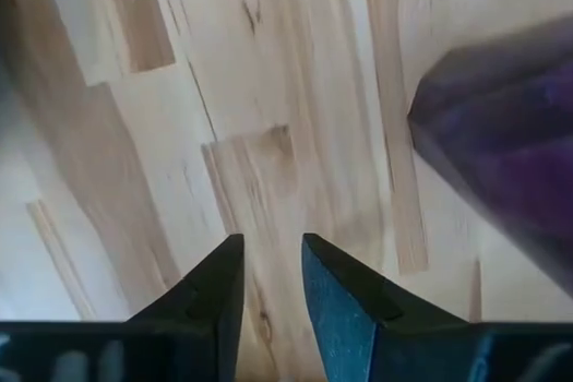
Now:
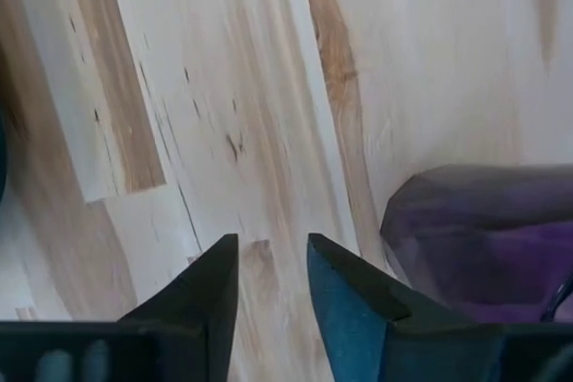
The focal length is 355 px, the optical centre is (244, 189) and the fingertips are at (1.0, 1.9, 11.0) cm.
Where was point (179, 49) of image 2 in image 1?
out of view
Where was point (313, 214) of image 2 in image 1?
[337, 95]
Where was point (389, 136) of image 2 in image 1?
[427, 1]
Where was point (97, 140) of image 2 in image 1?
[96, 11]
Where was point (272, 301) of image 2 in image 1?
[290, 194]
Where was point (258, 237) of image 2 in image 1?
[276, 122]
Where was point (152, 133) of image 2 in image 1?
[157, 1]
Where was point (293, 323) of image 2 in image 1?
[310, 215]
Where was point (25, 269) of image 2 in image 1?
[28, 159]
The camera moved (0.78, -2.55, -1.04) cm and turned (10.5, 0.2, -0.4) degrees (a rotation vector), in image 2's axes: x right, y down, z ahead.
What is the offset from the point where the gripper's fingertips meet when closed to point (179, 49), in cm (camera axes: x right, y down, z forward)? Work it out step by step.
Same point in image 1: out of view, so can't triangulate
Estimated depth ≈ 17.1 cm
Right of the camera = (x − centre x) × depth ÷ focal length = (179 − 244) × 17.1 ÷ 355 = -3.1 cm
Down from the camera = (y − centre y) × depth ÷ focal length = (49 − 189) × 17.1 ÷ 355 = -6.7 cm
Offset = (right, down, depth) − fingertips = (-3.1, -6.7, 17.1) − (1.0, 1.9, 11.0) = (-4.1, -8.6, 6.1) cm
Would closing now pinch that exact spot? no
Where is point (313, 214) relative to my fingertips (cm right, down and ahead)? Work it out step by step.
Same point in image 1: (337, 95)
Lens distortion: small
Without the rotation = (337, 95) rotated by (-10.5, -0.2, 0.4) degrees = (333, 163)
Disparity in y = 163 − 214 = -51 px
Pixels from centre = 163 − 189 = -26 px
Depth = (focal length × move down − pixels from centre × move ahead) ÷ disparity = (355 × (-2.55) − (-26) × (-1.04)) ÷ (-51) = (-905.25 − 27.04) ÷ (-51) = -932.29 ÷ (-51) = 18.3 cm
Right of the camera = (x − centre x) × depth ÷ focal length = (313 − 244) × 18.3 ÷ 355 = 3.6 cm
Down from the camera = (y − centre y) × depth ÷ focal length = (214 − 189) × 18.3 ÷ 355 = 1.3 cm
Offset = (right, down, depth) − fingertips = (3.6, 1.3, 18.3) − (1.0, 1.9, 11.0) = (2.6, -0.6, 7.3) cm
Would closing now pinch that exact spot? no
